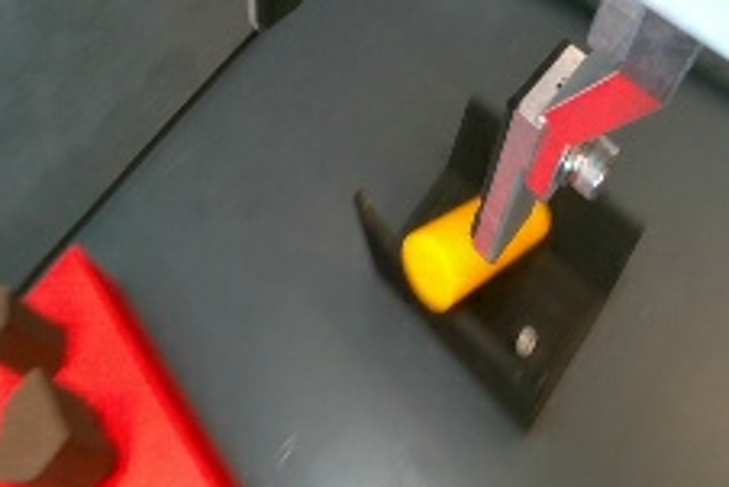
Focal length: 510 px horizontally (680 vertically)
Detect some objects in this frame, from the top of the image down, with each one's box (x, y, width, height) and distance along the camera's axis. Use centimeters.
1. black metal bracket: [355, 100, 287, 329]; 30.0 cm
2. yellow cylinder: [403, 197, 149, 116]; 24.7 cm

